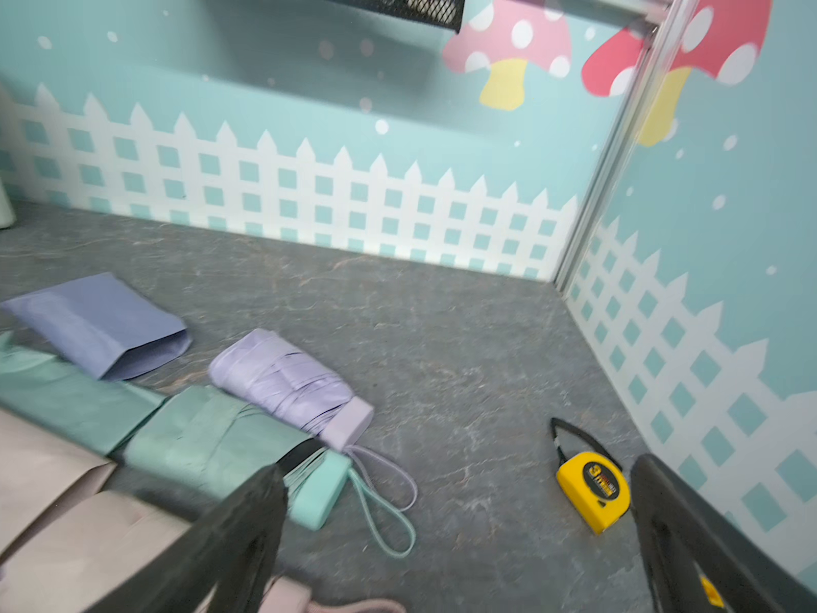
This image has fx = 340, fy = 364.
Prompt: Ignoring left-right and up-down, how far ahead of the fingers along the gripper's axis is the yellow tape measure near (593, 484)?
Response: 158 mm

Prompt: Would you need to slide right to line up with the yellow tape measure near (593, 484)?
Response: yes

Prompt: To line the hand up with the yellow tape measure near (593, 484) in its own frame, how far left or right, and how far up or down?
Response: right 134 mm, down 206 mm

